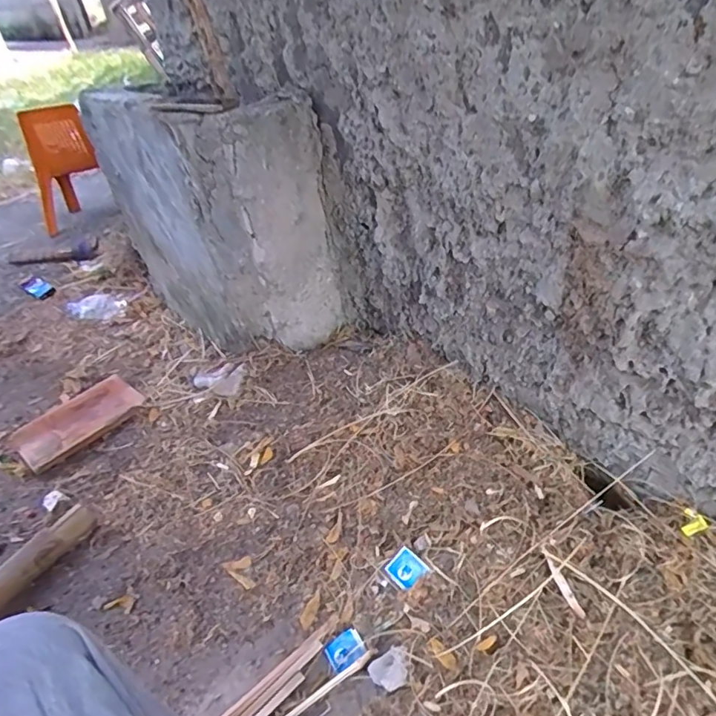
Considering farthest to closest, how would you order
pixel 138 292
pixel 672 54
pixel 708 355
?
pixel 138 292
pixel 708 355
pixel 672 54

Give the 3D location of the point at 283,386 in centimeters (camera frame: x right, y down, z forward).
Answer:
(-17.1, 7.3, 127.9)

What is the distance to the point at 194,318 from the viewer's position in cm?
166.3

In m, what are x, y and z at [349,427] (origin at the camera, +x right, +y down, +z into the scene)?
(-0.016, 0.155, 1.157)

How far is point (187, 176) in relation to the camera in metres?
1.193

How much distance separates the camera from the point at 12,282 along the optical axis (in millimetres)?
2041

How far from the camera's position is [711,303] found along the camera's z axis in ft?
2.371

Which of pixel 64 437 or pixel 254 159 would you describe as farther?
pixel 64 437

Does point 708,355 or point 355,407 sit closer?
point 708,355

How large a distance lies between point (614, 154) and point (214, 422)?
982 mm

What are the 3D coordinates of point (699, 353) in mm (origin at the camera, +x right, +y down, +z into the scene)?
(515, -6, 759)

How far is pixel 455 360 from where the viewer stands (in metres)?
1.206

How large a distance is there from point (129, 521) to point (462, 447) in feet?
2.335

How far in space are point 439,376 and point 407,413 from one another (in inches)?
4.65

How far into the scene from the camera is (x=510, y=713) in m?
0.699

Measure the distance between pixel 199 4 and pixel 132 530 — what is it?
1115mm

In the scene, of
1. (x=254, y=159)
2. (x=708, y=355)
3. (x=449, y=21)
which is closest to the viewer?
(x=708, y=355)

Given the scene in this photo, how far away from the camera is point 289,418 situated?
1.228 meters

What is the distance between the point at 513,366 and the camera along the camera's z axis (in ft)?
3.509

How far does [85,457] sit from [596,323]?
117.1cm

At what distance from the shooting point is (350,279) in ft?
4.479

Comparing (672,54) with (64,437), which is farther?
(64,437)

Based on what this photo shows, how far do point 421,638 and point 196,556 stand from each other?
468 mm
